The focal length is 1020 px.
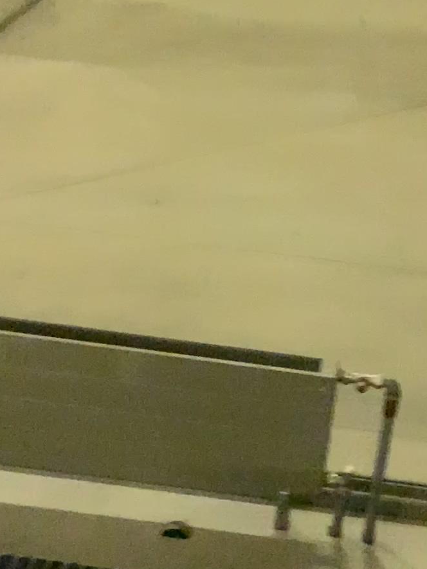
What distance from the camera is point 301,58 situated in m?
4.82

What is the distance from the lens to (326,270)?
3069mm

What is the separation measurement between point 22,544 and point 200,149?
2.13 meters

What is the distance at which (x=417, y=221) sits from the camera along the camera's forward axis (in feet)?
11.1

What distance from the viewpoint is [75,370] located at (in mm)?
1917

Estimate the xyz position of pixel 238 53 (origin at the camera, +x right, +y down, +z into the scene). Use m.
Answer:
(0.12, -1.09, 4.84)

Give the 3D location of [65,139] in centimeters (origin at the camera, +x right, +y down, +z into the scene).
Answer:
(-55, -54, 384)

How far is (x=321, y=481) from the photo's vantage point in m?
2.03

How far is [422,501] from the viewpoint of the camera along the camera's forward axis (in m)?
2.08

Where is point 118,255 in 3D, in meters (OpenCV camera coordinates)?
(-0.28, -0.09, 3.09)

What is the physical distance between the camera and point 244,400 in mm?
1896

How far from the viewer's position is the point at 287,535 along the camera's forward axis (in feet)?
6.67

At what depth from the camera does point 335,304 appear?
2.91 m

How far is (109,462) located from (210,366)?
1.06ft
